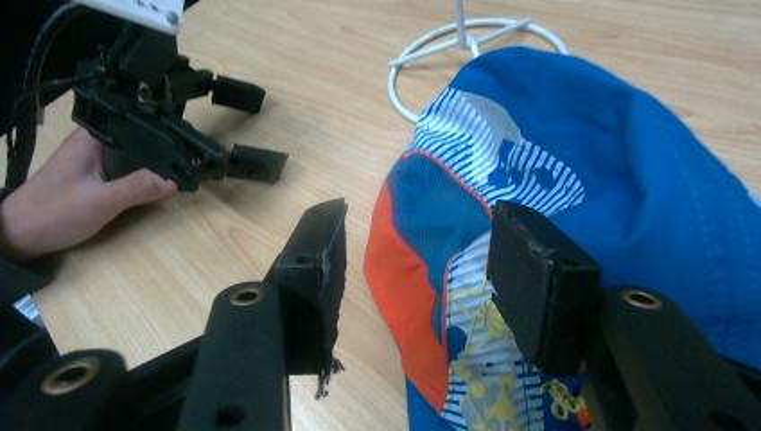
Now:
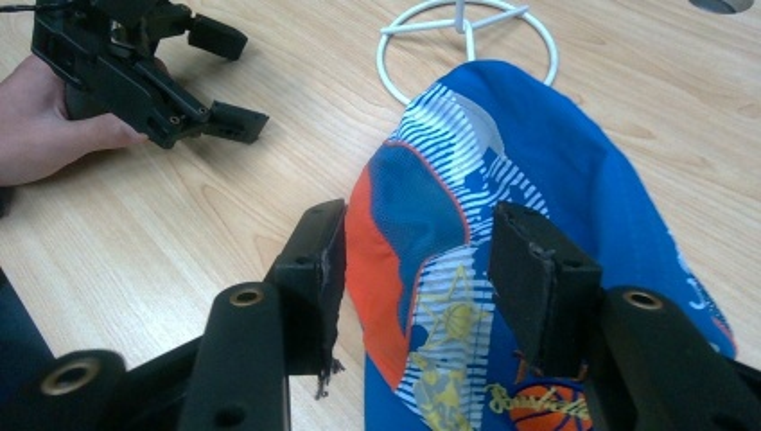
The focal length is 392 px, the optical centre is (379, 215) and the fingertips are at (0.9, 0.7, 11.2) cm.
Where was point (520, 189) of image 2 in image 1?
[547, 170]
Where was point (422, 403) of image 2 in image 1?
[473, 423]
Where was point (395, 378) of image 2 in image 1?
[439, 397]
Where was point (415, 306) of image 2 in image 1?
[447, 306]
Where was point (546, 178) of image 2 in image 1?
[574, 149]
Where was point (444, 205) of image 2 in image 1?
[468, 206]
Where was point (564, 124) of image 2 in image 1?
[581, 82]
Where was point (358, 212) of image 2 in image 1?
[380, 226]
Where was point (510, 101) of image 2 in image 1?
[521, 82]
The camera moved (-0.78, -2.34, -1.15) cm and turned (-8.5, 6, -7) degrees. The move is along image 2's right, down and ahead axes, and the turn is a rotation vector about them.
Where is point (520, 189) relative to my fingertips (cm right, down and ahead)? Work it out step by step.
Same point in image 1: (547, 170)
Lens distortion: small
Without the rotation = (547, 170) rotated by (8.5, -6, 7) degrees = (511, 131)
Parallax in y = 131 - 189 = -58 px
Pixels from centre = 131 - 215 = -84 px
Depth = (focal length * move down - pixels from centre * move ahead) / parallax = (392 * (-2.34) - (-84) * (-1.15)) / (-58) = (-917.28 - 96.6) / (-58) = -1013.88 / (-58) = 17.5 cm
Right of the camera = (x - centre x) * depth / focal length = (520 - 379) * 17.5 / 392 = 6.3 cm
Down from the camera = (y - centre y) * depth / focal length = (189 - 215) * 17.5 / 392 = -1.2 cm
Offset = (right, down, depth) - fingertips = (6.3, -1.2, 17.5) - (0.9, 0.7, 11.2) = (5.4, -1.9, 6.3) cm
Between the fingers? no
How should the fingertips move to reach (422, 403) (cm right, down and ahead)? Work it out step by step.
Same point in image 1: (473, 423)
Lens distortion: small
Without the rotation = (473, 423) rotated by (8.5, -6, 7) degrees = (406, 357)
Parallax in y = 357 - 403 = -46 px
Pixels from centre = 357 - 215 = 142 px
Depth = (focal length * move down - pixels from centre * move ahead) / parallax = (392 * (-2.34) - 142 * (-1.15)) / (-46) = (-917.28 - (-163.3)) / (-46) = -753.98 / (-46) = 16.4 cm
Right of the camera = (x - centre x) * depth / focal length = (422 - 379) * 16.4 / 392 = 1.8 cm
Down from the camera = (y - centre y) * depth / focal length = (403 - 215) * 16.4 / 392 = 7.9 cm
Offset = (right, down, depth) - fingertips = (1.8, 7.9, 16.4) - (0.9, 0.7, 11.2) = (0.9, 7.2, 5.2) cm
Between the fingers? no
